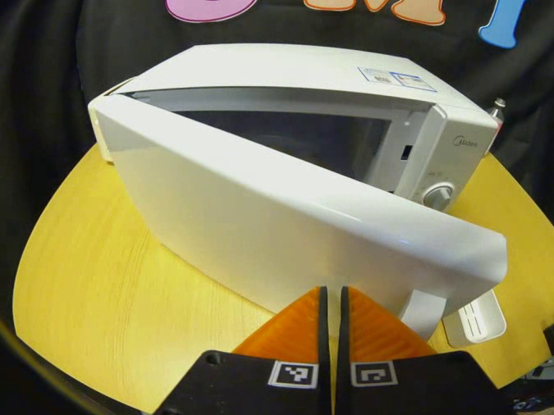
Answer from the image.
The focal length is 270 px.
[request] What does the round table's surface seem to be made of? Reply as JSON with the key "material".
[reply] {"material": "wood or wood-look laminate"}
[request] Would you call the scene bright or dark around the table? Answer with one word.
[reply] Bright
[request] What's the depth to the point at (195, 227) (metres)? A rough figure will do. Reply in plain English.
[reply] The range from the camera to the point at (195, 227) is 0.21 m.
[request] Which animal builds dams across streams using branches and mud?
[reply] The beaver
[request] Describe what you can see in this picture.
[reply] A white microwave with its door partly open sits on a round yellowish table, with my orange and black gripper in front of it and a dark cloth with colourful letters behind.
[request] How far does the point at (254, 208) lie from the point of view of this shot (metres)? A rough figure will do. Reply in plain English.
[reply] The distance between the lens and the point at (254, 208) is 0.14 m.
[request] Judging by depth only, is the boxy white microwave located at (302, 79) nearer to the viewer than the point at (357, 375)?
[reply] nope
[request] Give me the range from the camera to the point at (503, 156). In metres, please. A rough figure will do. Reply in plain English.
[reply] The image puts the point at (503, 156) at a depth of 0.64 m.
